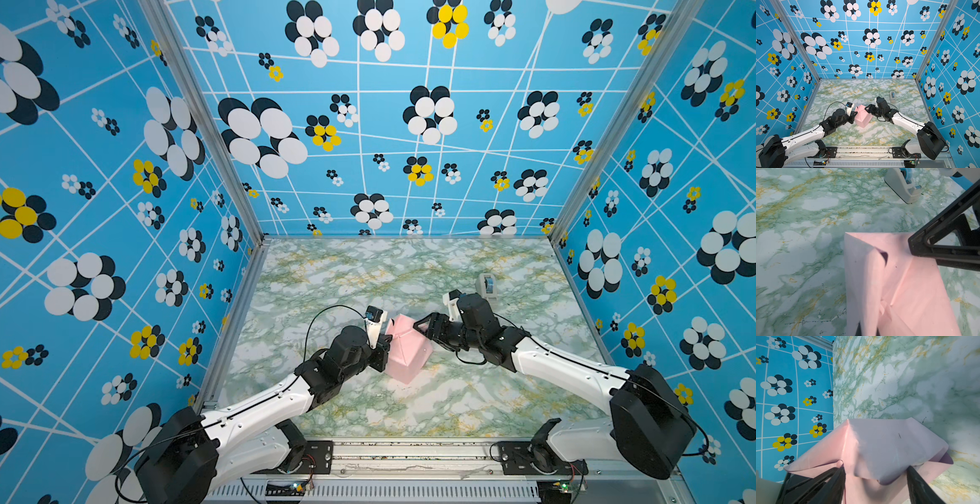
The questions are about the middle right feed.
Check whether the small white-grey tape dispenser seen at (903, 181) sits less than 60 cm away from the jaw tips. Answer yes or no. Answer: Yes.
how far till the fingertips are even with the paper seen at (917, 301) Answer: It's 0.8 in.
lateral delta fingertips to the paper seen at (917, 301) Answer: Around 1.7 in to the right.
